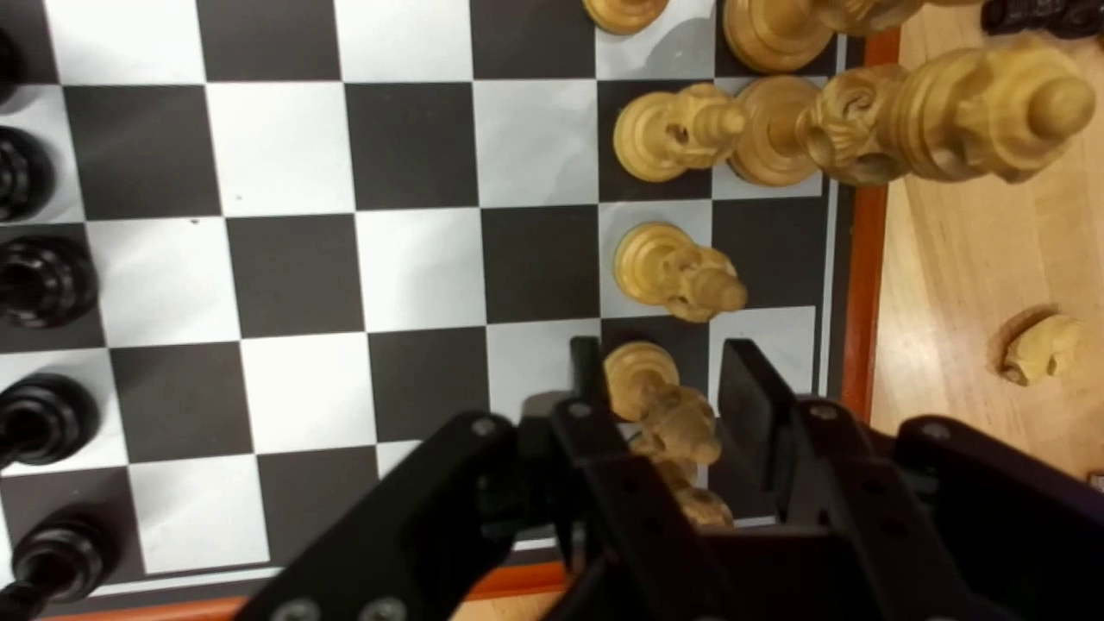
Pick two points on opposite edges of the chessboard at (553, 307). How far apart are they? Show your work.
Physical size ≈ 25.5 cm
Endpoints: (97, 307), (846, 307)
Apparent size = 846 - 97 = 749 px
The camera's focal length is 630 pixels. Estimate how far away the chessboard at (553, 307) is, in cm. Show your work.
Distance from the camera = focal length · physical size / apparent size = 630 · 25.5 / 749 = 21.4 cm
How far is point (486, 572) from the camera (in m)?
0.12
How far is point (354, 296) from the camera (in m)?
0.21
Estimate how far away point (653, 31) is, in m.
0.20
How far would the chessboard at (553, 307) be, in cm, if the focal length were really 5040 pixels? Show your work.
Distance from the camera = focal length · physical size / apparent size = 5040 · 25.5 / 749 = 171.6 cm
